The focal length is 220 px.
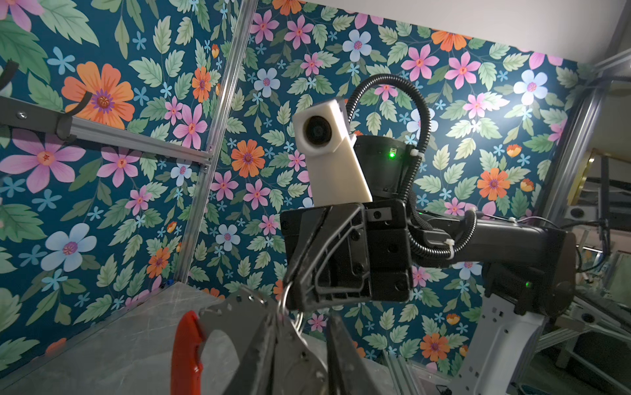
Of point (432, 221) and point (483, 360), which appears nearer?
point (432, 221)

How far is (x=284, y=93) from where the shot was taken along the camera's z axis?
719mm

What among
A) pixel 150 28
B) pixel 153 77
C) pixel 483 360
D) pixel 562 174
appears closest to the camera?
pixel 483 360

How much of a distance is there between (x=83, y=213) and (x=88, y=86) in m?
0.217

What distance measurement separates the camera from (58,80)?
0.329 meters

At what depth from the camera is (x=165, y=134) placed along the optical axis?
1.813 ft

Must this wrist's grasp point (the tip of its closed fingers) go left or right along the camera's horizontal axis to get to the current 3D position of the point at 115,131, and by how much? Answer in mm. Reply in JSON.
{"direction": "left", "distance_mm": 336}

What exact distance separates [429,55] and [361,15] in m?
0.236

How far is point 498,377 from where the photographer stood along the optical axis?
1.176 ft

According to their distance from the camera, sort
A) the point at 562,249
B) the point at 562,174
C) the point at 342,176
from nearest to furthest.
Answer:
1. the point at 342,176
2. the point at 562,249
3. the point at 562,174

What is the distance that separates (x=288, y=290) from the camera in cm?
10.9

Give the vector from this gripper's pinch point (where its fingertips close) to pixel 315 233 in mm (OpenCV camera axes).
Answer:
(9, -30, 54)

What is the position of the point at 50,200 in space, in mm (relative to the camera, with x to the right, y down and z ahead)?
(-419, 1, 365)

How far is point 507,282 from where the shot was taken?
362 mm

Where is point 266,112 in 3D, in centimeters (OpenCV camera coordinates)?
(-11.9, -27.1, 73.0)

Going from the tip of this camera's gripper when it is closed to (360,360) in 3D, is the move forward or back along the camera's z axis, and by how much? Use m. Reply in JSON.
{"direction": "back", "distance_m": 0.024}

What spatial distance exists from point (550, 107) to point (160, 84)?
102.9cm

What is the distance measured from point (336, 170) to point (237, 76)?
0.702 metres

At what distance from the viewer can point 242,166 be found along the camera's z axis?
2.463ft

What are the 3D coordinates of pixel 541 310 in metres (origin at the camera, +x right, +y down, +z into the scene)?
(0.357, 0.153, 0.329)

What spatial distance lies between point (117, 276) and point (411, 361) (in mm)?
875

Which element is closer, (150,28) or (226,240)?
(150,28)

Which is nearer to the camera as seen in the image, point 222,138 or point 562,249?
point 562,249

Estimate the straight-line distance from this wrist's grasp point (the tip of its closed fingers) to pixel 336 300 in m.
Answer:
0.045

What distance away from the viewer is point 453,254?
0.257 meters

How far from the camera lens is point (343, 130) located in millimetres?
166

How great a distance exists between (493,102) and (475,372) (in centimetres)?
65.6
